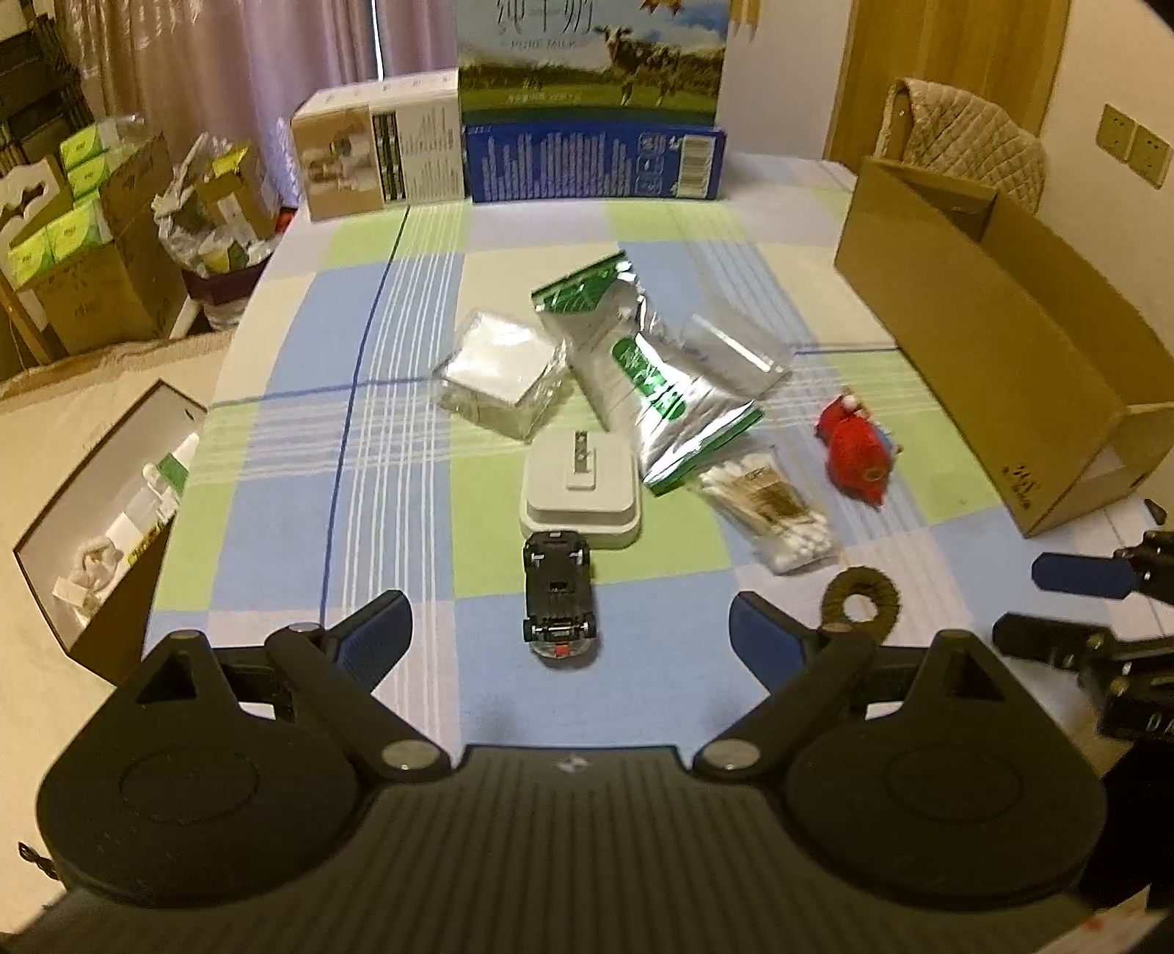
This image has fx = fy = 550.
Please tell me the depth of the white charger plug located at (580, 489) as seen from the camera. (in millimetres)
280 mm
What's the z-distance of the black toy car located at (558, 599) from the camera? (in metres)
0.250 m
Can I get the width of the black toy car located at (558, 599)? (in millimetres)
32 mm
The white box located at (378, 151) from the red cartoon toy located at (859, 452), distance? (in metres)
0.528 m
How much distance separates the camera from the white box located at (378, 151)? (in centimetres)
48.3 cm
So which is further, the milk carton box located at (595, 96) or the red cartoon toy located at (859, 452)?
the milk carton box
